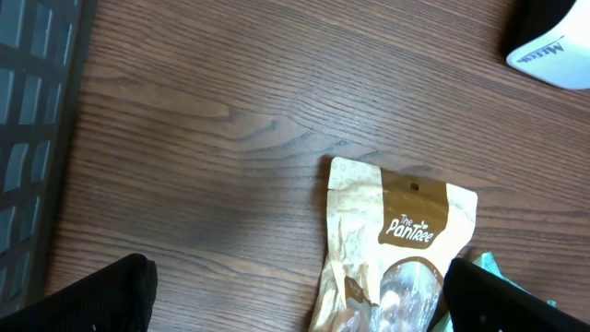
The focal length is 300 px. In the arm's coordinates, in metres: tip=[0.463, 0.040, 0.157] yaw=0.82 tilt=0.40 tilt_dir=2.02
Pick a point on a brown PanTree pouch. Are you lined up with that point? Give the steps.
Brown PanTree pouch: pixel (402, 217)
Spot straight below the gripper: (265, 189)
Offset right in the picture ≈ 0.106 m
Offset up in the picture ≈ -0.016 m
Picture right, in the arm's axes = (cos(yaw), sin(yaw)) = (cos(0.82), sin(0.82)) = (0.682, 0.731)
Picture up, in the arm's axes = (-sin(yaw), cos(yaw)) = (-0.731, 0.682)
Move = offset right × picture right + offset up × picture up = 0.106 × (0.682, 0.731) + (-0.016) × (-0.731, 0.682) = (0.084, 0.067) m
Target = tip + move = (0.463, 0.040) + (0.084, 0.067) = (0.547, 0.107) m
Length of the move = √(0.084² + 0.067²) = 0.107 m
Lined up (within 0.02 m)? 0.107 ≥ 0.02, so no
